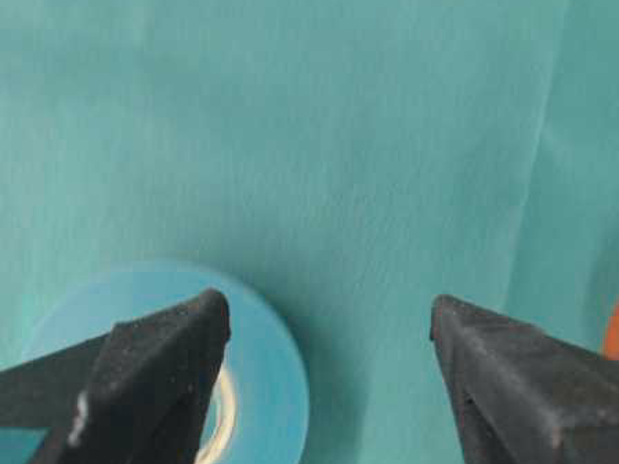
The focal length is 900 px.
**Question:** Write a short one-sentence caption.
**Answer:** Open dark gripper fingers hover above a round blue object on a teal surface.

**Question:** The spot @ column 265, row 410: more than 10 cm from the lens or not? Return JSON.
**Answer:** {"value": true}

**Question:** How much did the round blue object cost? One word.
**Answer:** Unknown

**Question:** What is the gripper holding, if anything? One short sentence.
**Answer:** The gripper isn't holding anything; its jaws are open.

